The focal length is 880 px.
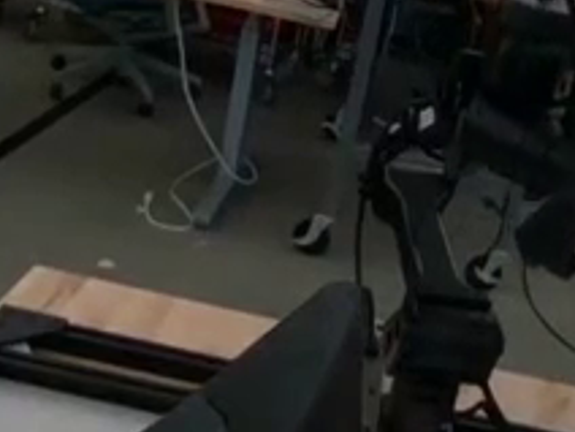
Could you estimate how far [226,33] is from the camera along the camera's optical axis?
385.5cm

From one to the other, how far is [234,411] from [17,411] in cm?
71.7

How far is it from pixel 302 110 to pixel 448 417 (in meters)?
3.639

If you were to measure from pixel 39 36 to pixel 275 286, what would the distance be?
2493 millimetres

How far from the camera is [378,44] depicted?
2.965 m

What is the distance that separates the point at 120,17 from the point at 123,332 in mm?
3229

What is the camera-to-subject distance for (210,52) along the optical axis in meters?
3.941

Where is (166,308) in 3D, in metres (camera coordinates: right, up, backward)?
(-0.118, -0.091, -0.911)

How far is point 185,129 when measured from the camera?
382.1cm

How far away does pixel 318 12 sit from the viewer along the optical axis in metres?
2.732

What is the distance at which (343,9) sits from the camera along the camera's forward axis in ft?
9.290

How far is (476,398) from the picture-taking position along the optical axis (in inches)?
32.02

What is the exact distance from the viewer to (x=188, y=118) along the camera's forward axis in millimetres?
3925

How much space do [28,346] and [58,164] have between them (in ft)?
8.403

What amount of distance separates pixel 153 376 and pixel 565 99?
0.433 meters

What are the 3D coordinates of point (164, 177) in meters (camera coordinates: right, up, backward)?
(-0.443, 0.143, -3.323)

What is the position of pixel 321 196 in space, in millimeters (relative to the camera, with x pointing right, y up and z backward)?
(138, 75, -3403)

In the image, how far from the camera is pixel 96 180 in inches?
126.40
